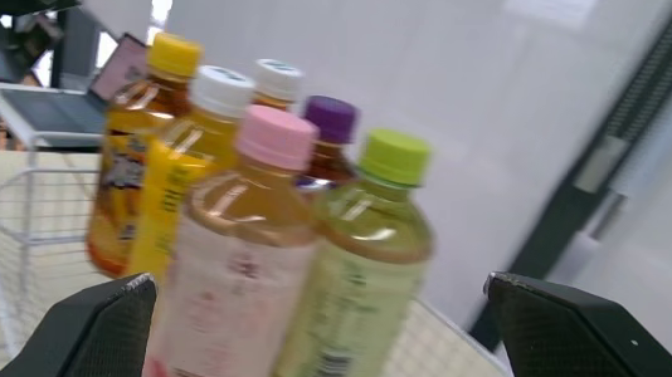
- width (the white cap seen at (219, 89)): 3 cm
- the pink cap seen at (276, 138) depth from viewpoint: 20 cm
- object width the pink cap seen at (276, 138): 3 cm
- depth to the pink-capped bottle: 20 cm
